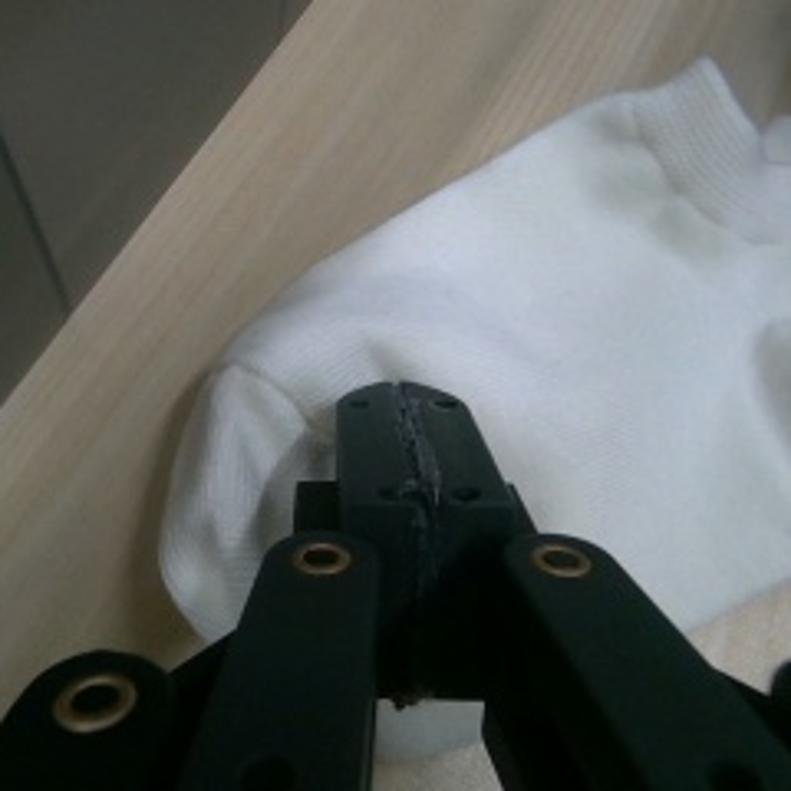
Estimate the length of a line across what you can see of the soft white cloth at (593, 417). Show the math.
Real span ≈ 8.0 cm
Endpoints: (478, 173), (693, 626)
Apparent span = √((693 − 478)² + (626 − 173)²) = 501 px
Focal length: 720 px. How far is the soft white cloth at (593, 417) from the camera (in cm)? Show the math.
Depth = focal length × real span ÷ apparent span = 720 × 8.0 ÷ 501 = 11.5 cm
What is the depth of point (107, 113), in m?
0.101
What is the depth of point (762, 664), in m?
0.101
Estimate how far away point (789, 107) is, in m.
0.162
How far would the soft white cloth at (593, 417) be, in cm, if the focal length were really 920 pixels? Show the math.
Depth = focal length × real span ÷ apparent span = 920 × 8.0 ÷ 501 = 14.7 cm
